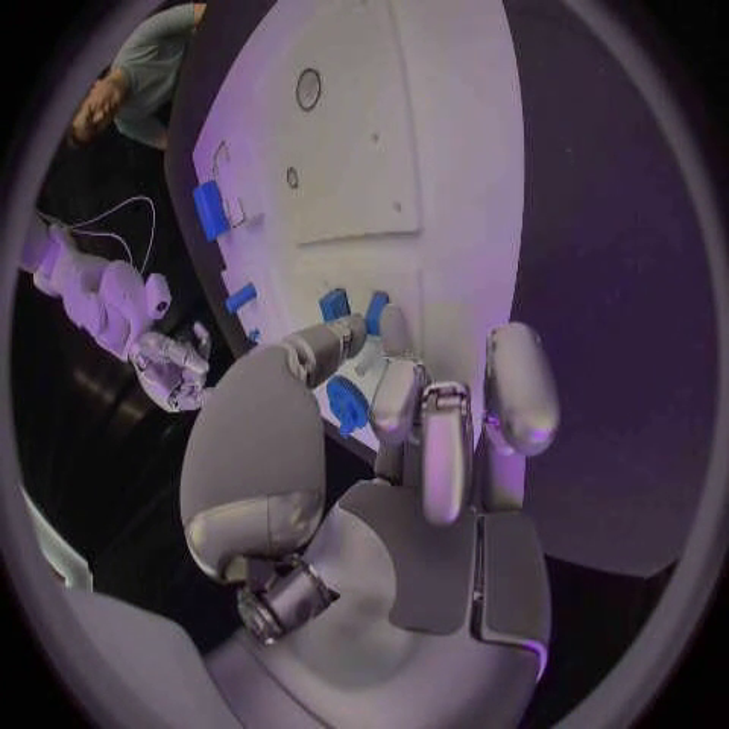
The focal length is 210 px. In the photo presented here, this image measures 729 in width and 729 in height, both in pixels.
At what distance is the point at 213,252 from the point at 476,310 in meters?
0.454

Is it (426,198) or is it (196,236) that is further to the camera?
(196,236)

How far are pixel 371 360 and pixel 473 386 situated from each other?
3.41 inches

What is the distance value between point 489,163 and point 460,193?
0.060 ft

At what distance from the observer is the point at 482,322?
0.340ft

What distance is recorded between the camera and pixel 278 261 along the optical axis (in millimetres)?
191

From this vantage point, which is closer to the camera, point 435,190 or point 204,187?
point 435,190

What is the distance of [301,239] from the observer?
0.480 ft

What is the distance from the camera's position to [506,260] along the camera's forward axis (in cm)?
8.0

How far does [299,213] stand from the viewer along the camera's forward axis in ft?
0.437

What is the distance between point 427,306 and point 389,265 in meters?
0.031

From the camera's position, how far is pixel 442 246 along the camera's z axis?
97 millimetres

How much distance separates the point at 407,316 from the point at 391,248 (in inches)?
1.39

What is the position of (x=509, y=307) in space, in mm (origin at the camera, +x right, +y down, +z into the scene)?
(74, -24, 89)

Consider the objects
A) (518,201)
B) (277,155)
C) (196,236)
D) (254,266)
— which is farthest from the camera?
(196,236)

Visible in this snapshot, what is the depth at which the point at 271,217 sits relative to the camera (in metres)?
0.165

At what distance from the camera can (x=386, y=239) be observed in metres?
0.115

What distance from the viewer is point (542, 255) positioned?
0.069 meters

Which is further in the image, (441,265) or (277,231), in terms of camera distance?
(277,231)

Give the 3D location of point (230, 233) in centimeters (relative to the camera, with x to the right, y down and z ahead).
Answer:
(-19.1, -15.0, 23.2)

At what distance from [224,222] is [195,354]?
0.486ft

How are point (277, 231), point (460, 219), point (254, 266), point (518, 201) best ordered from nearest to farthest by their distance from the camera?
point (518, 201), point (460, 219), point (277, 231), point (254, 266)

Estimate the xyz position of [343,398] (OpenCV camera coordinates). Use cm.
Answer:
(-2.3, 2.9, 22.2)
